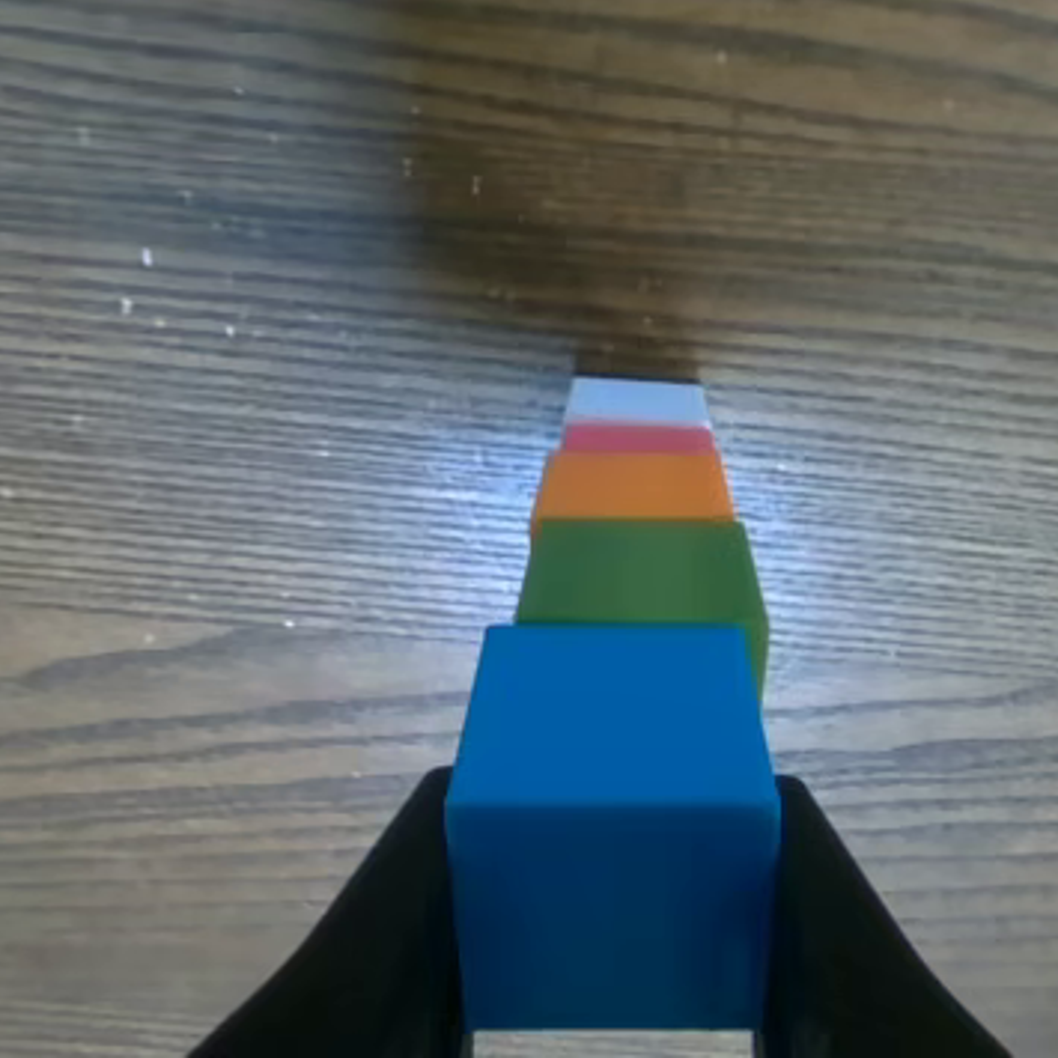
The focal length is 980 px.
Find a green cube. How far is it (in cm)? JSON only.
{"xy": [618, 570], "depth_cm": 11.2}
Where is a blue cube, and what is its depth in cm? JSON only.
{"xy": [609, 818], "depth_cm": 7.8}
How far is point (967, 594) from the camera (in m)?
0.210
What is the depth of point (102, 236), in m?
0.186
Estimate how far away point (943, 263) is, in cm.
18.4
